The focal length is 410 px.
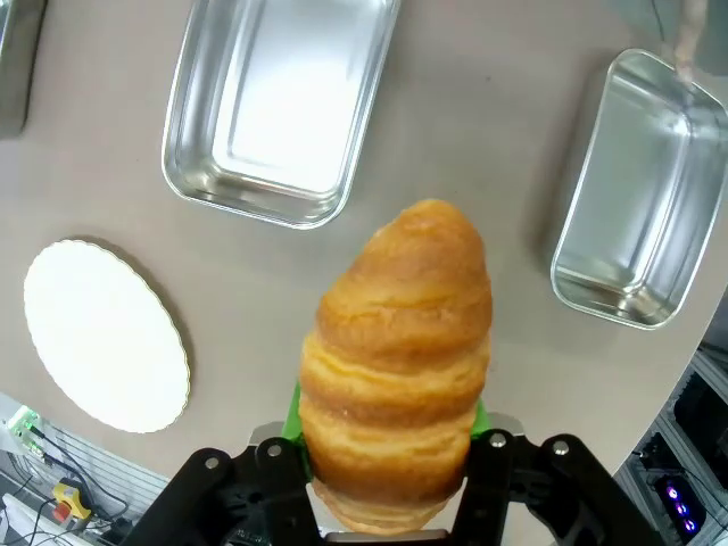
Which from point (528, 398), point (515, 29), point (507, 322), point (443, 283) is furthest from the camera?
point (528, 398)

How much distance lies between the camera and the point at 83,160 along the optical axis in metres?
0.297

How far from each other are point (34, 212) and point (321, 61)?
0.325 metres

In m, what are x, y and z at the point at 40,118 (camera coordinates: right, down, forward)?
(-0.313, -0.158, 0.283)

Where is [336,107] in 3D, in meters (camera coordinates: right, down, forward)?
(-0.020, -0.123, 0.271)

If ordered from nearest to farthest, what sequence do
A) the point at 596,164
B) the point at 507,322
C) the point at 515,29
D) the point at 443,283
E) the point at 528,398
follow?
the point at 443,283
the point at 515,29
the point at 596,164
the point at 507,322
the point at 528,398

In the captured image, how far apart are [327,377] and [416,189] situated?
21.5 cm

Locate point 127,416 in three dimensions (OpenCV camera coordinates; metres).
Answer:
(-0.263, 0.150, 0.385)

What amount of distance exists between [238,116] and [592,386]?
38.6 centimetres

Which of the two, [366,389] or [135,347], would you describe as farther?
[135,347]

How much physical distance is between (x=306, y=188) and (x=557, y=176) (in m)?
0.187

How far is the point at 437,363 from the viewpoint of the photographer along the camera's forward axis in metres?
0.097

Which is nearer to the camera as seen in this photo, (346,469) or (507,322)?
(346,469)

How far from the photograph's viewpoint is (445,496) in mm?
102

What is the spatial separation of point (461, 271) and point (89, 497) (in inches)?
39.19

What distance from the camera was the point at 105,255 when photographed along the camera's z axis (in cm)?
31.4

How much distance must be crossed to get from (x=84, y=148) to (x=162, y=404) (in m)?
0.261

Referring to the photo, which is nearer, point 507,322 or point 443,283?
point 443,283

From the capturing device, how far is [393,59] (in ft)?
0.844

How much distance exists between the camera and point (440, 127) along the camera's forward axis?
27.3 cm

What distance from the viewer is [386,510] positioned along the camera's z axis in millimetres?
103

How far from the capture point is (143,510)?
0.688 meters

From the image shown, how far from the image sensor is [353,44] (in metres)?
0.252
